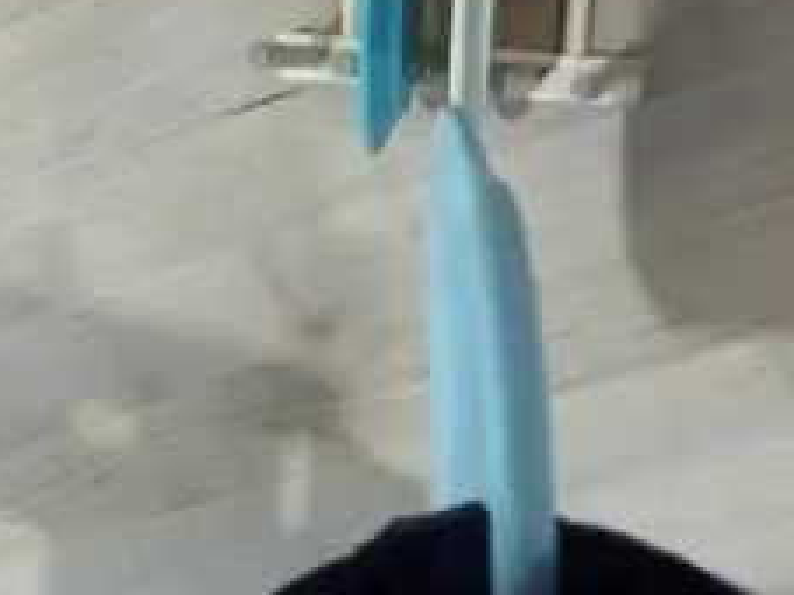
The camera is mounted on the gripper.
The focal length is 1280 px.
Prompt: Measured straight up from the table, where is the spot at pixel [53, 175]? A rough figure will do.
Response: About 0 centimetres

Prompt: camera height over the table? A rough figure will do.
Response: About 46 centimetres

